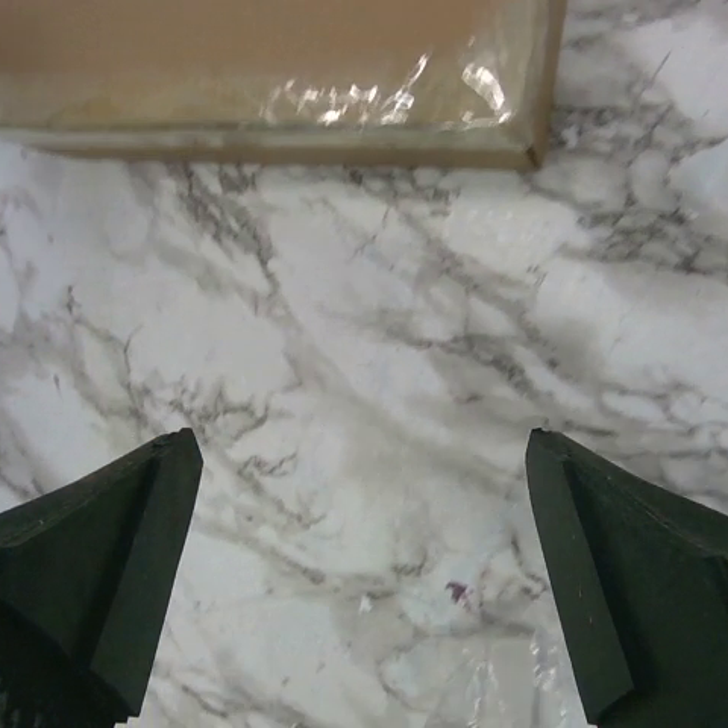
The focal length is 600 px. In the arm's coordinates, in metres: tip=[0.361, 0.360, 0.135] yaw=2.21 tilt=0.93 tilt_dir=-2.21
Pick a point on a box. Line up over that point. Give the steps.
Box: pixel (291, 82)
Where the gripper would land: (469, 414)
Gap right in the picture ~ -0.046 m
Gap up in the picture ~ 0.124 m
Picture right, in the arm's axes = (cos(yaw), sin(yaw)) = (cos(2.21), sin(2.21)) = (-0.597, 0.803)
Picture up, in the arm's axes = (-sin(yaw), cos(yaw)) = (-0.803, -0.597)
Move = gap right * picture right + gap up * picture up = -0.046 * (-0.597, 0.803) + 0.124 * (-0.803, -0.597) = (-0.072, -0.111) m
New position = tip + move = (0.361, 0.360) + (-0.072, -0.111) = (0.289, 0.249) m
Distance to move = sqrt((-0.072)**2 + (-0.111)**2) = 0.132 m
Lined up before moving (within 0.02 m)? 0.132 >= 0.02, so no
